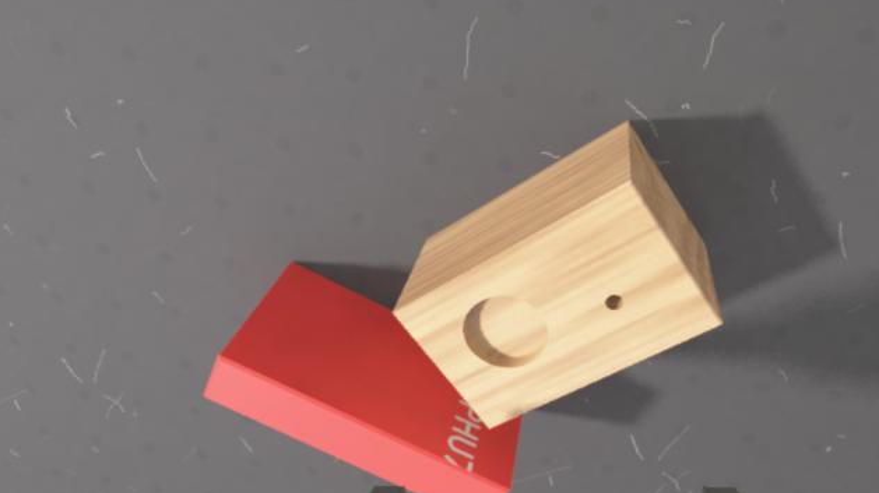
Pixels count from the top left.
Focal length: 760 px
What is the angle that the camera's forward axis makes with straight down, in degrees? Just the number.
30

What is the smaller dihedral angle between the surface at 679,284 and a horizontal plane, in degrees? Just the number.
0

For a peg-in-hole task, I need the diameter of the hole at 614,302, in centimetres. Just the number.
0.4

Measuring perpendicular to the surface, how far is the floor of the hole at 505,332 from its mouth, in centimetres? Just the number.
0.5

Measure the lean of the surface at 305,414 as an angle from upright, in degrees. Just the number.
90

